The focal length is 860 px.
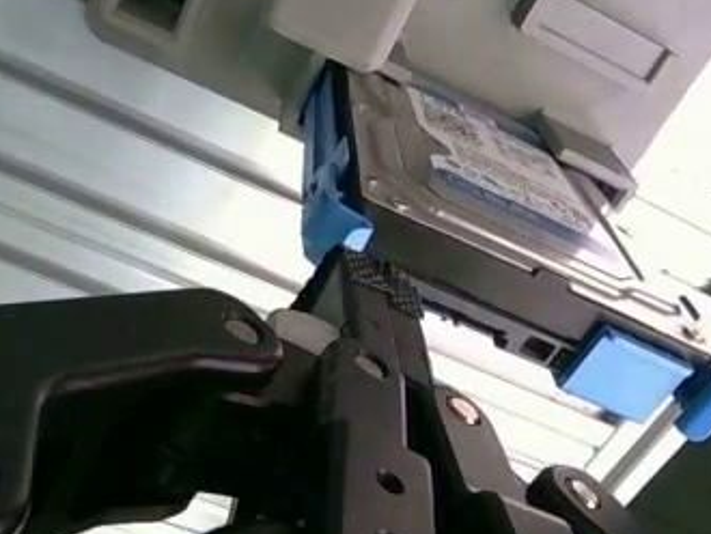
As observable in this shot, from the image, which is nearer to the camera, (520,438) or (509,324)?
(509,324)

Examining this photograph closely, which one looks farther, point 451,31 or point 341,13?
point 451,31

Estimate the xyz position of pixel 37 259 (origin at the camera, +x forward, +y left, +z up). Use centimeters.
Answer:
(37.2, 14.0, 0.3)

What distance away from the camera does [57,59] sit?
332 mm

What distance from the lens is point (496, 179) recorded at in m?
0.253

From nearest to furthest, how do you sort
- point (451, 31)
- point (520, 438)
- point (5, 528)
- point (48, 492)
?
point (5, 528)
point (48, 492)
point (451, 31)
point (520, 438)

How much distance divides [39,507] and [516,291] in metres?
0.141

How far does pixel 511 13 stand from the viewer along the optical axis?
12.74 inches

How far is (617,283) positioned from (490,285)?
0.132ft

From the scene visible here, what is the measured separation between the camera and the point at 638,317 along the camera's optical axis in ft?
0.700

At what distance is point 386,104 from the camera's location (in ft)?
0.876

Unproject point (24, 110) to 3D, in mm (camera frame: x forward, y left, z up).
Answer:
(341, 132, 62)

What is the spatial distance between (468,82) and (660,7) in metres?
0.072

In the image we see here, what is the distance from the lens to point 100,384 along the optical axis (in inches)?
3.49

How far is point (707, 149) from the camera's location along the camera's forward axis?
362 mm

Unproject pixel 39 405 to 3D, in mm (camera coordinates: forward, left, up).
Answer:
(80, 30, -13)

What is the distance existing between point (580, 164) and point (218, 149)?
141 millimetres

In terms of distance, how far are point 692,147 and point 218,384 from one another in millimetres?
305

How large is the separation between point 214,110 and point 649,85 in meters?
0.165

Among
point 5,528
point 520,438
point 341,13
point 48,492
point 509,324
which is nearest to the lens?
point 5,528

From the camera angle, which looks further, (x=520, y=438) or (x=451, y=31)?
(x=520, y=438)

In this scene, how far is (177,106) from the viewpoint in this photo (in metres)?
0.343

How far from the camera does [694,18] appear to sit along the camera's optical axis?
1.075 feet
